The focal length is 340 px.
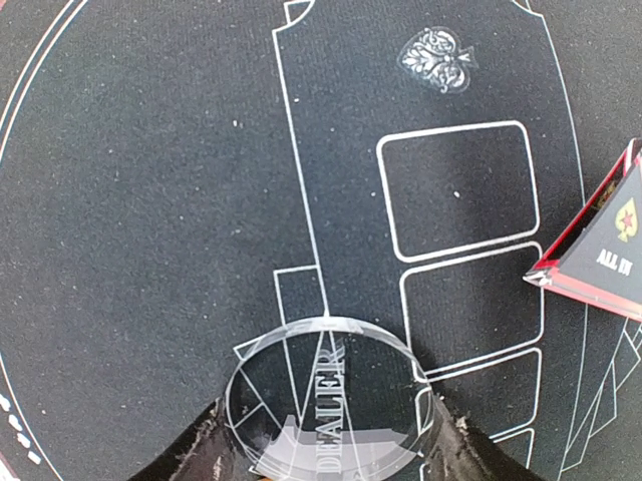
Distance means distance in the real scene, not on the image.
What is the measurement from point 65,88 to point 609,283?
186 mm

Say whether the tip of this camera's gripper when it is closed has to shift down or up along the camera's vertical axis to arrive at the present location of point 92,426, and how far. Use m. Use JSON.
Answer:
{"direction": "down", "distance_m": 0.018}

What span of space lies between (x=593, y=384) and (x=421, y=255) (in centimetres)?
9.4

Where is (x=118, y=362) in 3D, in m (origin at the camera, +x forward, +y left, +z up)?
(0.092, 0.068, -0.041)

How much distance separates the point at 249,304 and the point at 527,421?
0.346ft

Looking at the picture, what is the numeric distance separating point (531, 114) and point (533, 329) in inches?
2.59

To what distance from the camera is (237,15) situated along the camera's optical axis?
7.9cm

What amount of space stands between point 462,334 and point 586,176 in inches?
2.53

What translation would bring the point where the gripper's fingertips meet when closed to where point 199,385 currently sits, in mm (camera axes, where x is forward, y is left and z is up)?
(1, 40, 9)

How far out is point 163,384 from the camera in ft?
0.305

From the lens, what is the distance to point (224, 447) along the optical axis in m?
0.084

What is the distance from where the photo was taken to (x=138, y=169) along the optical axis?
0.278 feet

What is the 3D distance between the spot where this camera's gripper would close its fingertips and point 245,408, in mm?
26

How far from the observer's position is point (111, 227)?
8.7cm

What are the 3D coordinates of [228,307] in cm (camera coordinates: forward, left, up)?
(9.0, 2.7, -1.9)

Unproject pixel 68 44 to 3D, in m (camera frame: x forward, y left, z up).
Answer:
(0.079, 0.087, 0.065)

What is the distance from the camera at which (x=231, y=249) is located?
0.287 ft

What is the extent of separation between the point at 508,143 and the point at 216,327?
9.7 cm

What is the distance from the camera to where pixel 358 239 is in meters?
0.087

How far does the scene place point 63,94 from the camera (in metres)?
0.081

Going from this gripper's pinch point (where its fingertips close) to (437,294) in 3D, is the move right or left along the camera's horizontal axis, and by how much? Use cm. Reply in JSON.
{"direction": "right", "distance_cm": 2.9}

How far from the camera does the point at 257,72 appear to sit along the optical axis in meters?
0.082
